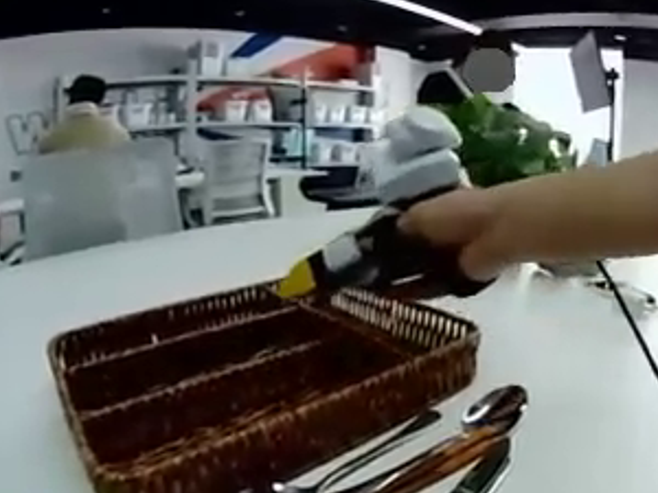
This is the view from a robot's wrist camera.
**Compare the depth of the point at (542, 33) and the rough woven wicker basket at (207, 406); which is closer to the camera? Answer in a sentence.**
The rough woven wicker basket at (207, 406) is in front.

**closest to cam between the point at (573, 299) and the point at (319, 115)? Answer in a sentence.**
The point at (573, 299) is closest.

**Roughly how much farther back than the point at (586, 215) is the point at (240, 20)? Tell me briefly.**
Around 3.96 m deeper.

